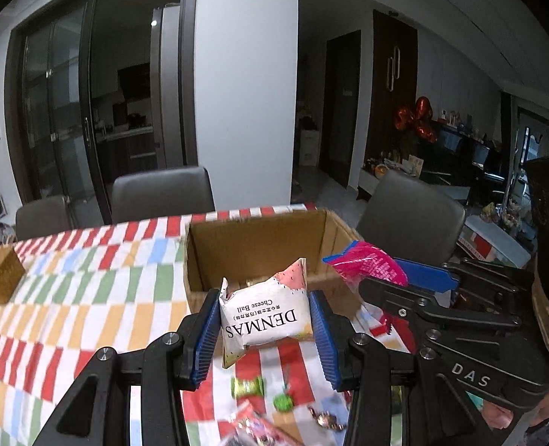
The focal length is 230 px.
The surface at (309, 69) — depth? 311.1 cm
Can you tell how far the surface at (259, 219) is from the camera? 35.1 cm
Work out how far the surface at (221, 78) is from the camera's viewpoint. 108.4 cm
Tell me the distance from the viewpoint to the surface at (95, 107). 246.1 cm
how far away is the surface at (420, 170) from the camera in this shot 222.7 cm
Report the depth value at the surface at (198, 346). 7.4 cm
